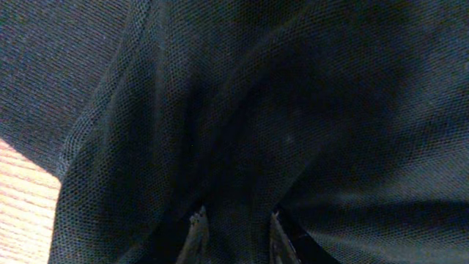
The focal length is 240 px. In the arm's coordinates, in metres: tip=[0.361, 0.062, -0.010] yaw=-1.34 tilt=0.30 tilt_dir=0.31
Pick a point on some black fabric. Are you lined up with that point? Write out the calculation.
Black fabric: pixel (239, 106)
Going straight down, the gripper lands at: (234, 216)
Gap right in the image: about 0.001 m
Gap up in the image: about 0.044 m
Image right, in the arm's axes = (cos(yaw), sin(yaw)) = (cos(-1.34), sin(-1.34)) = (0.229, -0.973)
Image up, in the arm's axes = (-sin(yaw), cos(yaw)) = (0.973, 0.229)
Move = gap right * image right + gap up * image up = 0.001 * (0.229, -0.973) + 0.044 * (0.973, 0.229) = (0.043, 0.009) m
Target = tip + move = (0.361, 0.062) + (0.043, 0.009) = (0.404, 0.071) m
Distance to move = sqrt(0.043^2 + 0.009^2) = 0.044 m
Lined up (within 0.02 m)? 0.044 >= 0.02, so no
